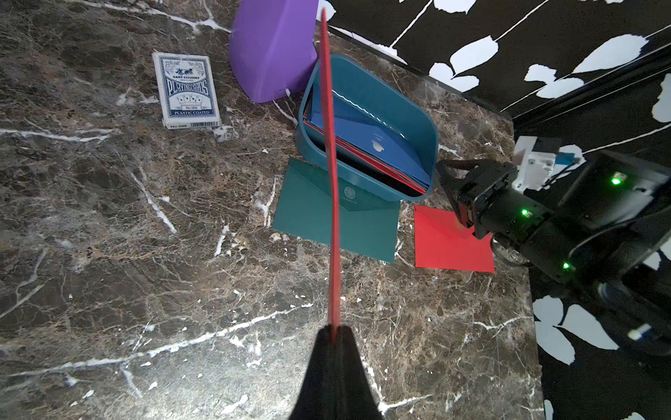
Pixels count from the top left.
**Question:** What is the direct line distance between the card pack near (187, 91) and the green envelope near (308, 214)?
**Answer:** Around 22.6 cm, point to point.

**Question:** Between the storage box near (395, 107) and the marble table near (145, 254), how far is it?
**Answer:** Close to 41.9 cm.

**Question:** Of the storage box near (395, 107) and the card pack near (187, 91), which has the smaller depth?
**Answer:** The card pack is nearer.

